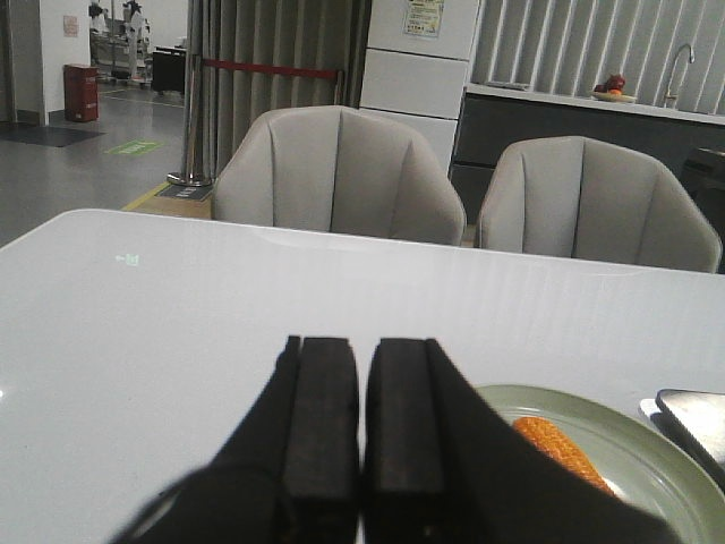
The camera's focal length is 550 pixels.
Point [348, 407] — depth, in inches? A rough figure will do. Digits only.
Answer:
4
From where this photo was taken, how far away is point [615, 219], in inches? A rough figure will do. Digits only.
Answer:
46
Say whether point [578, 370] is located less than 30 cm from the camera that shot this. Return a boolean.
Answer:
false
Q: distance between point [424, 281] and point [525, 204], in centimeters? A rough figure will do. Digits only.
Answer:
52
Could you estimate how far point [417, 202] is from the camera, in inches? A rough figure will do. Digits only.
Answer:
43
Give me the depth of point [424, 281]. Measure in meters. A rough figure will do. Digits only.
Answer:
0.73
